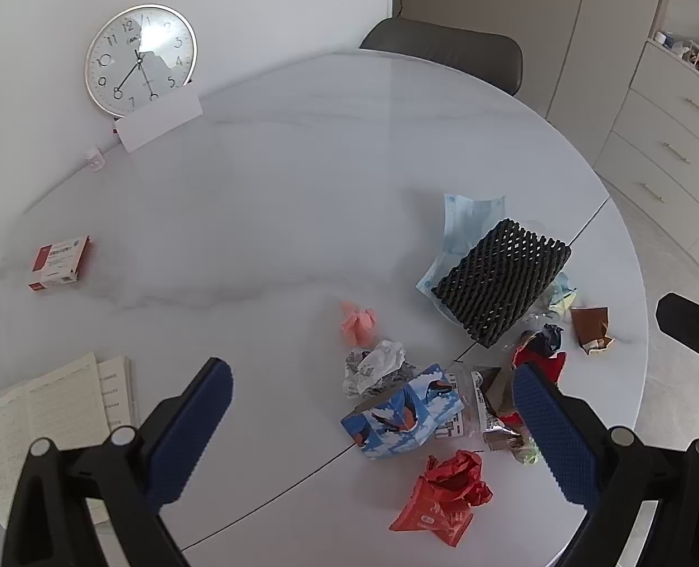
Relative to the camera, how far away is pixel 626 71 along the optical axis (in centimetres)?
103.2

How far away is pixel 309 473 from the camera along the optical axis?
10.64 inches

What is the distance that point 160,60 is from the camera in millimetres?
505

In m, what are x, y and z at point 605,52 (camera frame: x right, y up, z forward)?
(1.266, 1.159, 1.060)

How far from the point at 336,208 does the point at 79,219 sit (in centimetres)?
46.5

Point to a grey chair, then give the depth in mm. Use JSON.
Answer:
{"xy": [442, 45], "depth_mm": 751}

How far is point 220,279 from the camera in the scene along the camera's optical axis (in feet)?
1.266

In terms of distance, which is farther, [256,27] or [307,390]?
[256,27]

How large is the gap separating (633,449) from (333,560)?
0.899 ft

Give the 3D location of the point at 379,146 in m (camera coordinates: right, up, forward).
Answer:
(0.047, 0.217, 0.516)

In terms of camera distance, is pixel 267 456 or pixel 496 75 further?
pixel 496 75

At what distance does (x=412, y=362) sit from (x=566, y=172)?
0.438m

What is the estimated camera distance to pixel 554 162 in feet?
1.633

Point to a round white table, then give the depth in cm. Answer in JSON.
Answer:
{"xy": [276, 221], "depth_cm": 43.2}

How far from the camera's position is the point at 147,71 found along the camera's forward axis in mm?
505

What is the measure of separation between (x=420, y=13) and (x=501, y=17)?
0.672 m

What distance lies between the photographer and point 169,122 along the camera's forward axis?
58.1cm

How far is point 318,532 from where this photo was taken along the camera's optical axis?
239 mm

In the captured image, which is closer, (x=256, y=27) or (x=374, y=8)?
(x=256, y=27)
